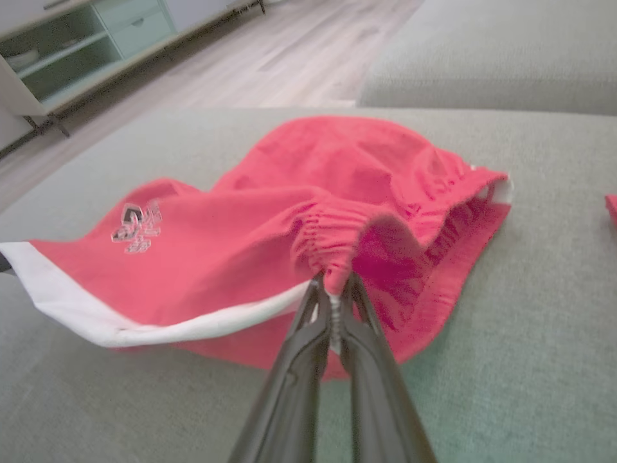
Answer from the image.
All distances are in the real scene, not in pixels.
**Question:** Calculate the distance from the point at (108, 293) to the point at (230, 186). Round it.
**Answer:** 0.1 m

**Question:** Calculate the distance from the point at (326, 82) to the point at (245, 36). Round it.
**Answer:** 1.3 m

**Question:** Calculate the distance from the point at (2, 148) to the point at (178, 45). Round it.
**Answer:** 1.5 m

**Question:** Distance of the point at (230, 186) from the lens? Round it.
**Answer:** 0.2 m

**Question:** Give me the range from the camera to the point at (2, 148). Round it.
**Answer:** 1.8 m

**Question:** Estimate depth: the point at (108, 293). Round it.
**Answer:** 0.2 m

